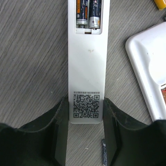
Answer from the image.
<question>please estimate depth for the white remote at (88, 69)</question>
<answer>12.3 cm</answer>
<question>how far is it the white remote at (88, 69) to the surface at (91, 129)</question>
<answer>8.0 cm</answer>
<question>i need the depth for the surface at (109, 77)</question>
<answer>14.9 cm</answer>
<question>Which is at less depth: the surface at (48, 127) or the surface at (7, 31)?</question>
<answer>The surface at (48, 127)</answer>
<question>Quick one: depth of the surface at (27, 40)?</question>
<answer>13.6 cm</answer>
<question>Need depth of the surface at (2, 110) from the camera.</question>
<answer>15.2 cm</answer>
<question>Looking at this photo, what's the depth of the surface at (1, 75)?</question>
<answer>14.3 cm</answer>
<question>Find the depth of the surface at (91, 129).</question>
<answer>16.4 cm</answer>
